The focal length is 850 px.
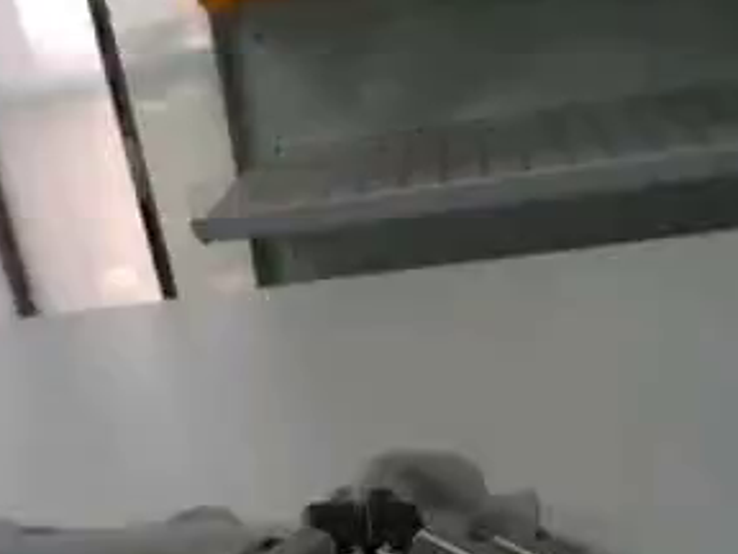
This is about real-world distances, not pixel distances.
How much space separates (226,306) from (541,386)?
0.295m

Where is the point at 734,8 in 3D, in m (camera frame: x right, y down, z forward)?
(0.580, -0.424, 1.400)

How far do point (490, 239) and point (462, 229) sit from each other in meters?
0.053

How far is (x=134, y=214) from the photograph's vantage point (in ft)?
6.253

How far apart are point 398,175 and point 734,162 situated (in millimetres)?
446

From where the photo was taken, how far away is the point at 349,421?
435mm

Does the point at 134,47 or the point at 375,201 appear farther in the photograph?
the point at 134,47

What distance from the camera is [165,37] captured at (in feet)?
5.749

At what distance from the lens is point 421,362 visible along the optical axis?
492mm

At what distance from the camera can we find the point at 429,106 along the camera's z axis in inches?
59.80

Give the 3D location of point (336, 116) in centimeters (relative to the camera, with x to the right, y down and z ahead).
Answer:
(-6.0, -28.4, 154.4)

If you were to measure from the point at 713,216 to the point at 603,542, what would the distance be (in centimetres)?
126.8

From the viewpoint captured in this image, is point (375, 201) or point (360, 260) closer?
point (375, 201)

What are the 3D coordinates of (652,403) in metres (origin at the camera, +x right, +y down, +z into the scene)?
(0.133, 0.060, 0.403)

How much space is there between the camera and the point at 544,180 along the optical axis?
1137 mm

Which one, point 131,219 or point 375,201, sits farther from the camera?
point 131,219

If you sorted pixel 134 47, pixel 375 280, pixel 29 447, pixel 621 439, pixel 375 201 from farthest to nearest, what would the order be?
pixel 134 47 → pixel 375 201 → pixel 375 280 → pixel 29 447 → pixel 621 439

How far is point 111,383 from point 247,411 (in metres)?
0.122

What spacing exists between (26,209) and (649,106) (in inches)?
53.65

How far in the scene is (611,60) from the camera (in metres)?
1.454

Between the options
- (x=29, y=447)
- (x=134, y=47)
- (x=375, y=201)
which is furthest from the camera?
(x=134, y=47)

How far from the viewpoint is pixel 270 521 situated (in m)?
0.359

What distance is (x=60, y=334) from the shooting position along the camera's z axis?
25.70 inches
